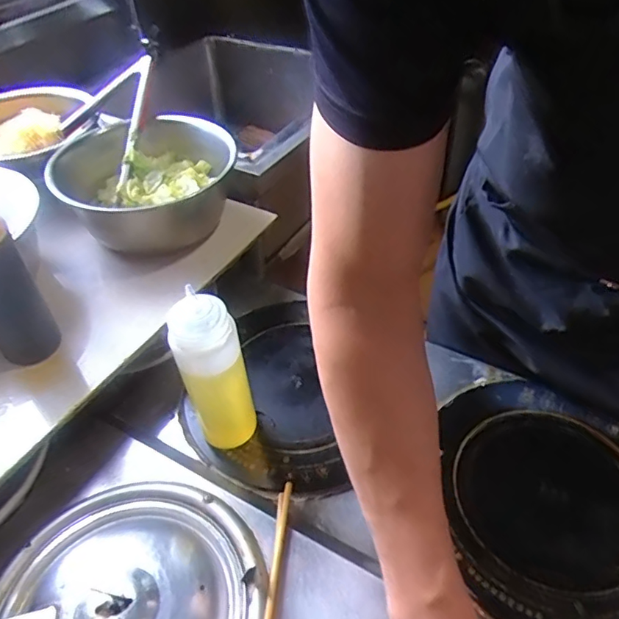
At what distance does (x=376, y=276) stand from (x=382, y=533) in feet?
0.60

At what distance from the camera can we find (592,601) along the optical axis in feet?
1.59

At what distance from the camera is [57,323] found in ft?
2.33

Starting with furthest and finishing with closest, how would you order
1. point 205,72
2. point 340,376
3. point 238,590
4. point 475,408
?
point 205,72
point 475,408
point 238,590
point 340,376

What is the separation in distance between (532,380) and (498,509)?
0.17 metres

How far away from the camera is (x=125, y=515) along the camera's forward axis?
54.4cm

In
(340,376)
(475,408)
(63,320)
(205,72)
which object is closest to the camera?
(340,376)

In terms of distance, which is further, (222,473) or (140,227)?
(140,227)

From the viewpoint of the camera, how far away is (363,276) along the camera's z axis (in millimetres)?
333

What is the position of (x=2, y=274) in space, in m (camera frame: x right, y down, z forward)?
(-0.336, -0.038, 0.585)

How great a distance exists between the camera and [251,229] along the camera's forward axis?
77.8 centimetres

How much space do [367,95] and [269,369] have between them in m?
0.46

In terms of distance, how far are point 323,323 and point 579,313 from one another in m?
0.33

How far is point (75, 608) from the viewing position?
1.529ft

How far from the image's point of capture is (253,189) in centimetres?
82.5

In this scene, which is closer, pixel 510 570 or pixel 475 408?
pixel 510 570

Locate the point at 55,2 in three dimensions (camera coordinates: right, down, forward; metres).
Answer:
(-0.406, -0.491, 0.854)

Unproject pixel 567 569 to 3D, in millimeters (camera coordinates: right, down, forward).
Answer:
(247, 249, 511)

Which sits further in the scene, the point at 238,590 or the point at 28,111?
the point at 28,111

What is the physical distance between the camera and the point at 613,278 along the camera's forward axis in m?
0.46

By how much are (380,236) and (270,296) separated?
1.537 feet

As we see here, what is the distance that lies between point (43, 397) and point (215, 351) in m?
0.26

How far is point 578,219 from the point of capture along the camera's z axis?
1.286 ft
